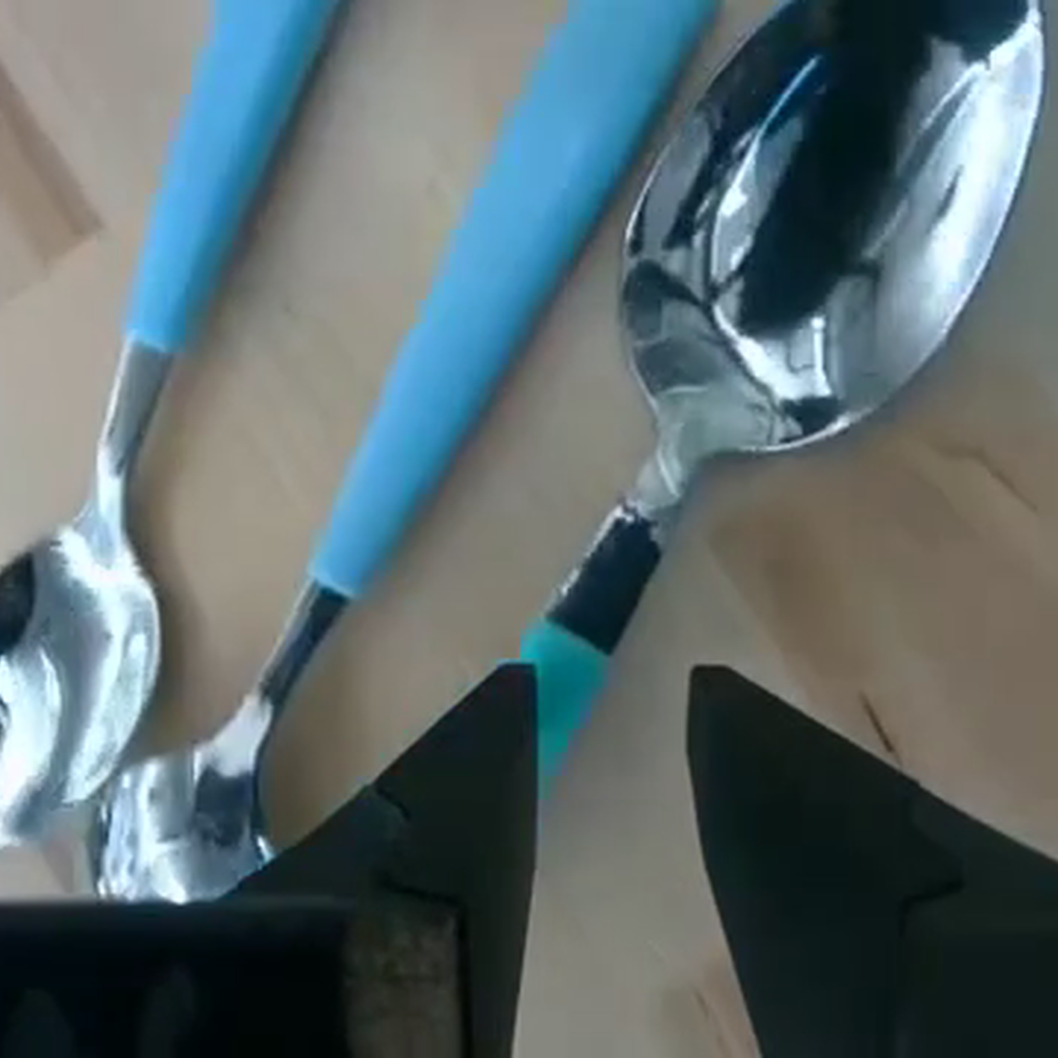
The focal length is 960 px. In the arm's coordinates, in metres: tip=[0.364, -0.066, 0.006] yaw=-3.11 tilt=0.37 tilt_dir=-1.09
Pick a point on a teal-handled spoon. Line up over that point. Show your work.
Teal-handled spoon: pixel (830, 204)
Where the gripper would land: (623, 687)
Offset right in the image ≈ 0.024 m
Offset up in the image ≈ 0.054 m
Image right, in the arm's axes = (cos(yaw), sin(yaw)) = (cos(-3.11), sin(-3.11)) = (-1.000, -0.032)
Image up, in the arm's axes = (-sin(yaw), cos(yaw)) = (0.032, -1.000)
Move = offset right × image right + offset up × image up = 0.024 × (-1.000, -0.032) + 0.054 × (0.032, -1.000) = (-0.022, -0.055) m
New position = tip + move = (0.364, -0.066) + (-0.022, -0.055) = (0.342, -0.121) m
Length of the move = √((-0.022)² + (-0.055)²) = 0.059 m
Already lined up (within 0.02 m)? 0.059 ≥ 0.02, so no
